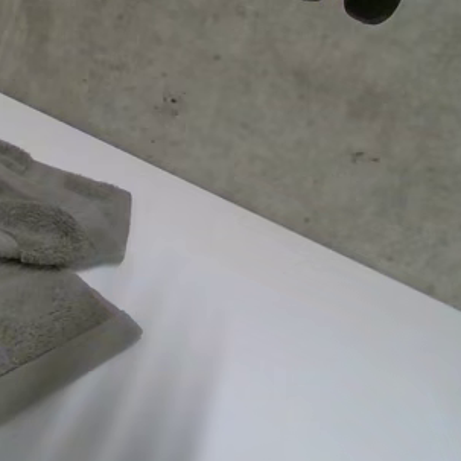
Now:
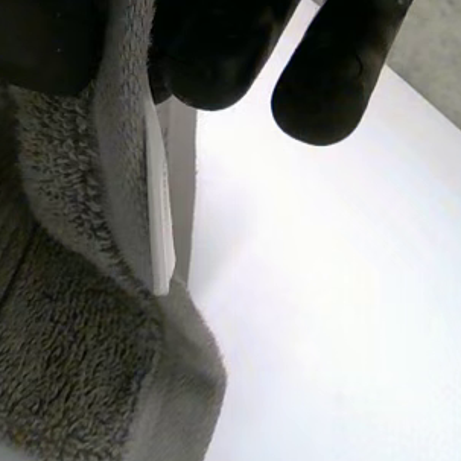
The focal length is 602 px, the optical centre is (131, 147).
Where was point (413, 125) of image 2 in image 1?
[248, 252]
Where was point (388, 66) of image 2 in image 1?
[213, 193]
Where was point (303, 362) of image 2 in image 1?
out of view
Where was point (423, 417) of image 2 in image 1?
out of view
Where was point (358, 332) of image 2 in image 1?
out of view
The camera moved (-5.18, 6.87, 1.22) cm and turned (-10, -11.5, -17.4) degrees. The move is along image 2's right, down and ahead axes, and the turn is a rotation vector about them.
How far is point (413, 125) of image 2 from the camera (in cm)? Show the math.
Same point in image 1: (248, 252)
Lens distortion: small
Without the rotation = (248, 252) rotated by (10, 11.5, 17.4) degrees = (352, 200)
Parallax in y = 200 - 125 = 75 px
Pixels from centre = 200 - 147 = 53 px
Depth = (focal length * move down - pixels from centre * move ahead) / parallax = (602 * 6.87 - 53 * 1.22) / 75 = (4135.74 - 64.66) / 75 = 4071.08 / 75 = 54.3 cm
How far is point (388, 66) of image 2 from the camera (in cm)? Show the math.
Same point in image 1: (213, 193)
Lens distortion: small
Without the rotation = (213, 193) rotated by (10, 11.5, 17.4) degrees = (337, 131)
Parallax in y = 131 - 66 = 65 px
Pixels from centre = 131 - 147 = -16 px
Depth = (focal length * move down - pixels from centre * move ahead) / parallax = (602 * 6.87 - (-16) * 1.22) / 65 = (4135.74 - (-19.52)) / 65 = 4155.26 / 65 = 63.9 cm
